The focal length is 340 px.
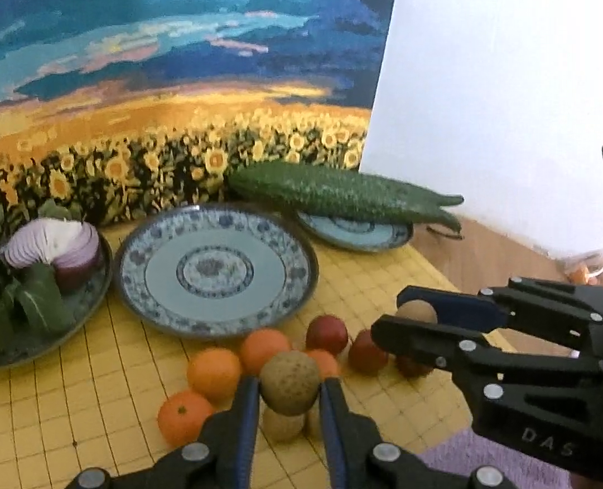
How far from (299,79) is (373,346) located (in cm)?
29.8

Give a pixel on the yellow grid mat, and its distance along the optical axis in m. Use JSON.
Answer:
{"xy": [77, 399], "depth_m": 0.173}

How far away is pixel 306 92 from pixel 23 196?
0.326m

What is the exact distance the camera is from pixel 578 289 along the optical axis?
0.143m

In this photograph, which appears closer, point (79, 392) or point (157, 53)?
point (79, 392)

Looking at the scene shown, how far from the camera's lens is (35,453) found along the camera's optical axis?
134 millimetres

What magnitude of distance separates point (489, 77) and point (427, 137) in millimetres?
134

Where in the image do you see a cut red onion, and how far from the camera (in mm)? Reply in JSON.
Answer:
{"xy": [66, 259], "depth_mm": 214}

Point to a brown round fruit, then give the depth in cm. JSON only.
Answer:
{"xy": [290, 383], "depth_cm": 10.9}

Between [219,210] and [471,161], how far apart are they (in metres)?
0.364

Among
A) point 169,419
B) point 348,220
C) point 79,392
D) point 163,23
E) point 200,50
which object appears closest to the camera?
point 169,419

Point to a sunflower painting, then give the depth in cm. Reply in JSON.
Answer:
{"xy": [166, 87], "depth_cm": 28.9}

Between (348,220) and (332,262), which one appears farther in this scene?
(348,220)

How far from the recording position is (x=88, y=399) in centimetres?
17.6

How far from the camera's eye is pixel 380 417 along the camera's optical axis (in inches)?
8.13

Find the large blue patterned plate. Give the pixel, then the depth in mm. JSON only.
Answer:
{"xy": [300, 276], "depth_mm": 292}

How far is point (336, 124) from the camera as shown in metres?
0.424

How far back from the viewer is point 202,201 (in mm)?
384

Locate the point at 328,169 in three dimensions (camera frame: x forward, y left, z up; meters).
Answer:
(0.388, -0.032, 0.087)

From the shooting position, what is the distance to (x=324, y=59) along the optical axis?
1.185 feet

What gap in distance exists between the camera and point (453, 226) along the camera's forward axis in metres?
0.397

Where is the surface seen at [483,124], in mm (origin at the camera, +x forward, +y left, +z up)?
(419, -257, 181)
